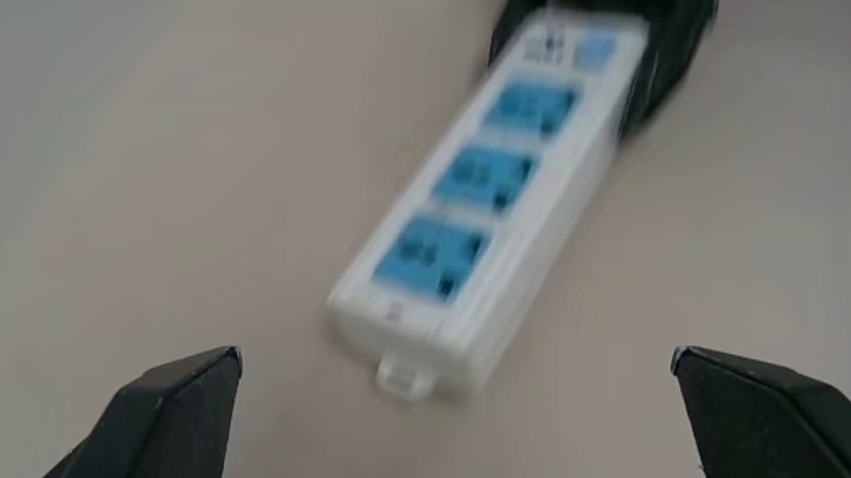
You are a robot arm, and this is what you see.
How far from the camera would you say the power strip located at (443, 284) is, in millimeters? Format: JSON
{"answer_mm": 220}
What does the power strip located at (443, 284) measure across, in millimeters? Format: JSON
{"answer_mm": 61}
